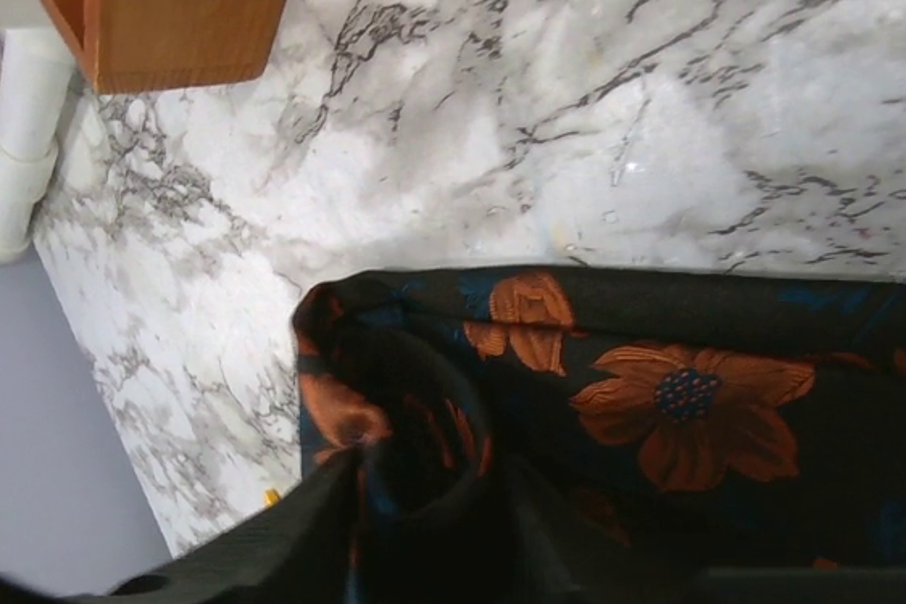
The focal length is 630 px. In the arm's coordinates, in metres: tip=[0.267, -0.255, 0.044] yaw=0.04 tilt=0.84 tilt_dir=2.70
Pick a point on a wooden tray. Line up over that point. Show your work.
Wooden tray: at (134, 41)
Spot straight below the gripper: (428, 466)
Gap right in the picture ≈ -0.089 m
Gap up in the picture ≈ 0.088 m
Picture right, in the arm's axes = (cos(yaw), sin(yaw)) = (cos(0.04), sin(0.04)) = (0.999, 0.040)
Picture up, in the arm's axes = (-sin(yaw), cos(yaw)) = (-0.040, 0.999)
Move = gap right × picture right + gap up × picture up = -0.089 × (0.999, 0.040) + 0.088 × (-0.040, 0.999) = (-0.092, 0.084) m
Goal = tip + move = (0.267, -0.255) + (-0.092, 0.084) = (0.175, -0.171) m
Length of the move = √((-0.092)² + 0.084²) = 0.125 m
Lined up to begin with (within 0.02 m)? 0.125 ≥ 0.02, so no
